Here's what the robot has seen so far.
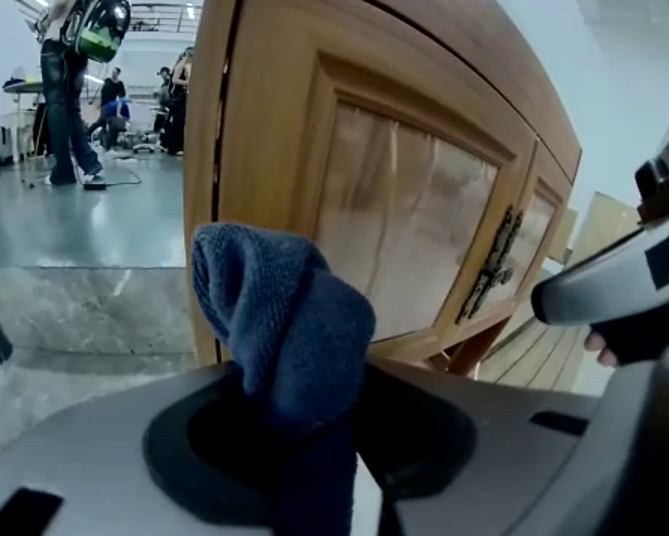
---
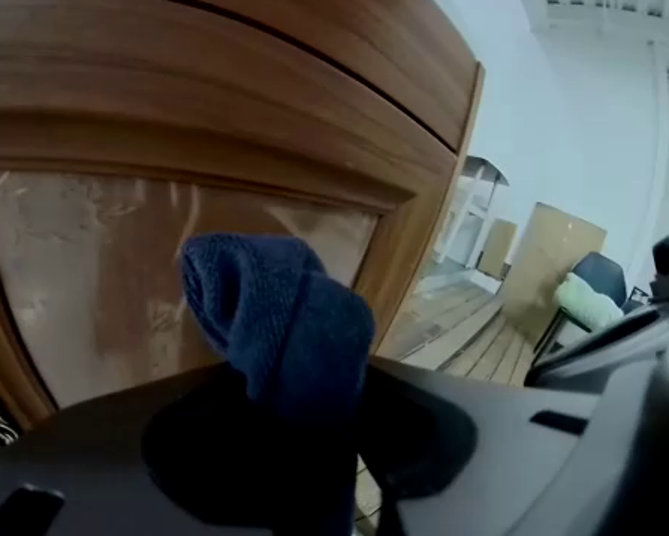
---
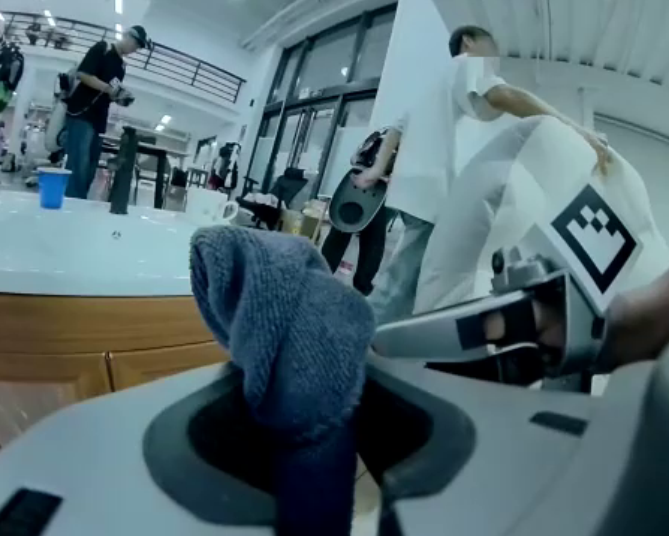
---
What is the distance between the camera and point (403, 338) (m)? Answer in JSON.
{"answer_m": 0.144}

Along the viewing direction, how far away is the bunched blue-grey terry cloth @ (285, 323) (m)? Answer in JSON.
{"answer_m": 0.070}

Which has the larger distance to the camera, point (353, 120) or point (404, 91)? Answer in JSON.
{"answer": "point (353, 120)"}

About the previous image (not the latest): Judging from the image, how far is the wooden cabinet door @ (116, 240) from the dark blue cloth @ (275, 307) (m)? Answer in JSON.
{"answer_m": 0.057}

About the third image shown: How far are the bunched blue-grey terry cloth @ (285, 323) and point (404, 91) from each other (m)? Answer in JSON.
{"answer_m": 3.119}

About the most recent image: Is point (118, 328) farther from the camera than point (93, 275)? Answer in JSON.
{"answer": true}

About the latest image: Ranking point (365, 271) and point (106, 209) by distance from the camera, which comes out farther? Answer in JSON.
{"answer": "point (365, 271)"}

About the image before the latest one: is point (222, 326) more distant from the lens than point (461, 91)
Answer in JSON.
{"answer": false}

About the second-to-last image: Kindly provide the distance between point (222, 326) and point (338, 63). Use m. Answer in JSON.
{"answer_m": 0.105}

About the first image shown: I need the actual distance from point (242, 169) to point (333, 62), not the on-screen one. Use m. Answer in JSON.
{"answer_m": 0.061}

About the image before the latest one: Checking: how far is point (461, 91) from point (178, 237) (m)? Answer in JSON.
{"answer_m": 0.177}

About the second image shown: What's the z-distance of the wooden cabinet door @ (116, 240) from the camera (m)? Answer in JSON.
{"answer_m": 0.052}

